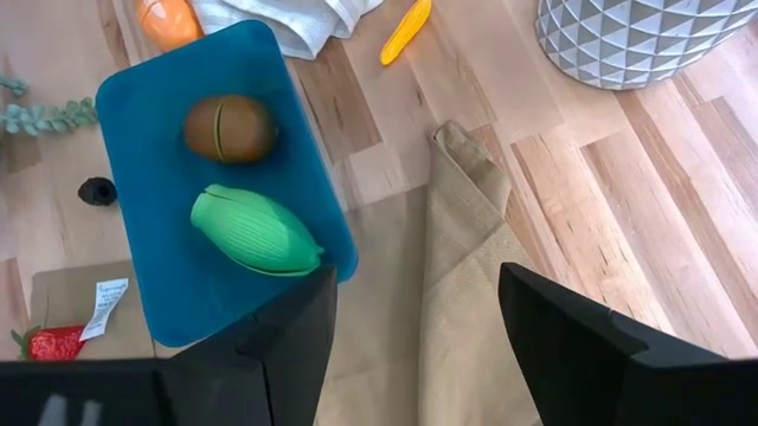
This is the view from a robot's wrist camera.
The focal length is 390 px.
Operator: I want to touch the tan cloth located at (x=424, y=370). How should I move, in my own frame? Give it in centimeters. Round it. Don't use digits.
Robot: Right by one centimetre, down by thirteen centimetres and forward by ten centimetres.
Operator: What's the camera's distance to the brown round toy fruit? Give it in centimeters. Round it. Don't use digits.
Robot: Twenty-six centimetres.
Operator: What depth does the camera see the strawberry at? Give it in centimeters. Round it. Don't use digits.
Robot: Twenty-six centimetres.
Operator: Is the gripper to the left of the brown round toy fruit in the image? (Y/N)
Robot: N.
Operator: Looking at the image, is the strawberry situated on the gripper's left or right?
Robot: Left.
